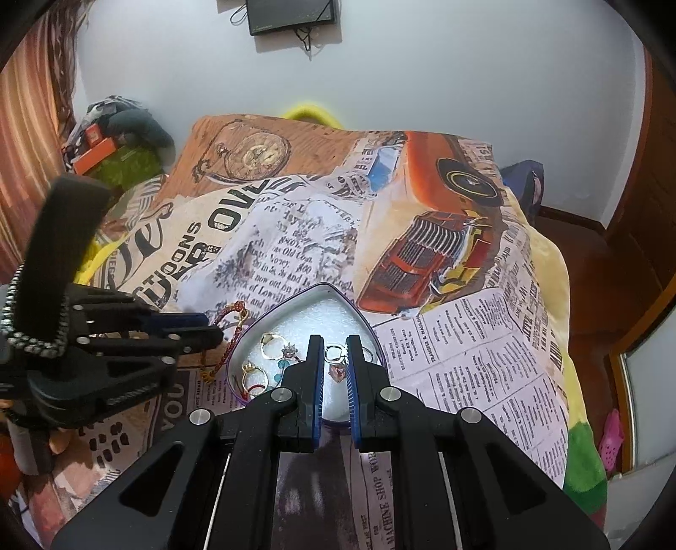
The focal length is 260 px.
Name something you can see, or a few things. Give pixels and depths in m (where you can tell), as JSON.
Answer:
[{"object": "pocket watch", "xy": [256, 155], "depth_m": 0.458}, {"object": "orange vintage car", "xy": [427, 236], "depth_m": 0.243}, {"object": "silver ring", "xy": [336, 351]}, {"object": "pink stone pendant", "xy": [338, 374], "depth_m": 0.152}]

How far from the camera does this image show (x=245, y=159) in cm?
45.6

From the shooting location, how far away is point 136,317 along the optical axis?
14.6 centimetres

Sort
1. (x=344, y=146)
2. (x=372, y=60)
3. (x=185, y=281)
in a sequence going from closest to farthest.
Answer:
(x=185, y=281) → (x=344, y=146) → (x=372, y=60)

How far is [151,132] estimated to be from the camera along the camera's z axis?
3.590 feet

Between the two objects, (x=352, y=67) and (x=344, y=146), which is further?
(x=352, y=67)

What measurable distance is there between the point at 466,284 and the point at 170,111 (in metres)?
1.725

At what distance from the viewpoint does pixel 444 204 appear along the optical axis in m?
0.395

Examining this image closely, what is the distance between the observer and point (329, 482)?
11.9 cm

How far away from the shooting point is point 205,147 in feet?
1.591

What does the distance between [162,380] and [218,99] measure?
149.6 centimetres

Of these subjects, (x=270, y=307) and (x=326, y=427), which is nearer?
(x=326, y=427)

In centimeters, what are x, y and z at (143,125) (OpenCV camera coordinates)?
(-107.7, -89.9, 102.5)

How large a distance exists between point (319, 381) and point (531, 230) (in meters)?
0.437

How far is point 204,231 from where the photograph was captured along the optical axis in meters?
0.264

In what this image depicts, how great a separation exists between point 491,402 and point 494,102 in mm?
1360

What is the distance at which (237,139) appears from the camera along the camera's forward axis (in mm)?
469

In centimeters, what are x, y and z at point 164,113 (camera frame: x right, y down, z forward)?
(-100.4, -101.6, 111.0)
